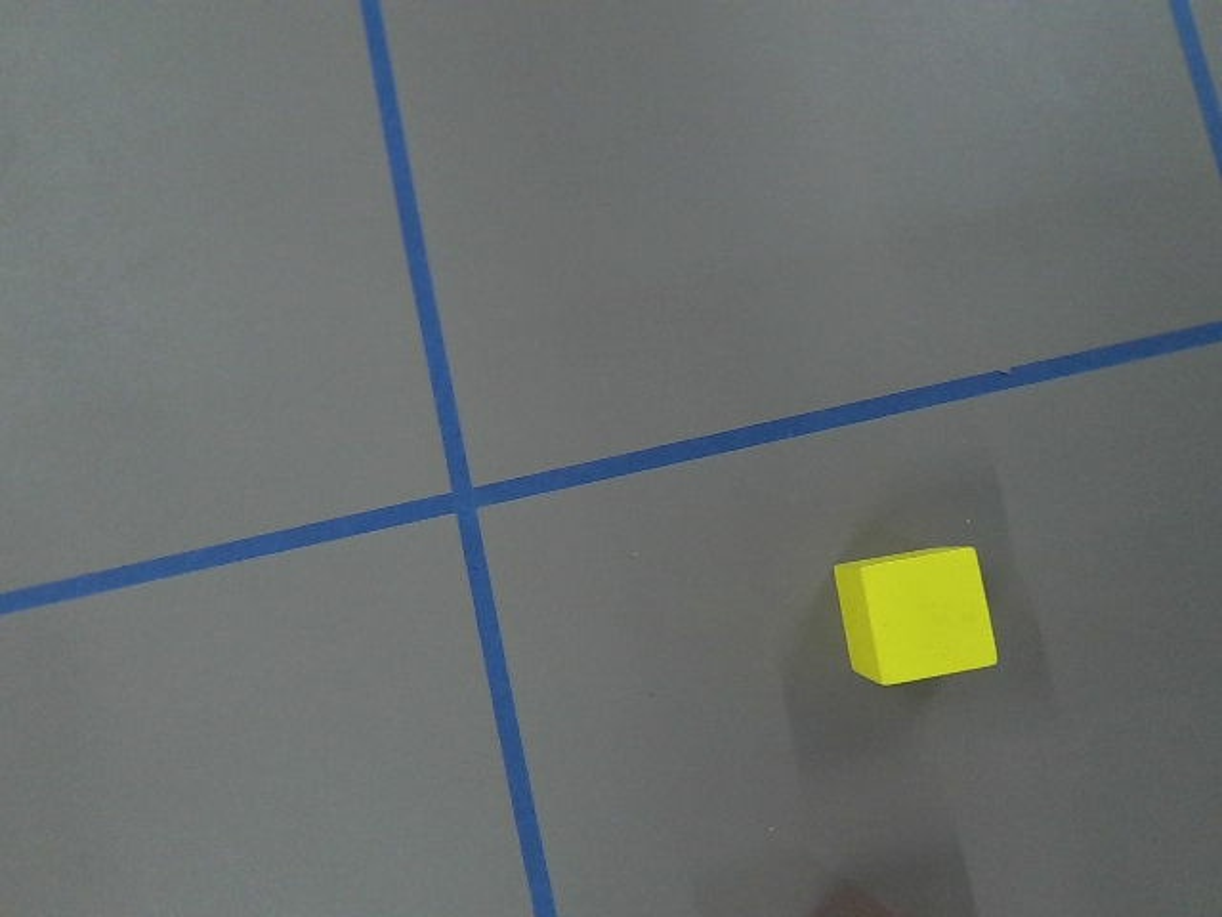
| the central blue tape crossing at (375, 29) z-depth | 440mm |
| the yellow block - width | 61mm |
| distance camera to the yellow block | 365mm |
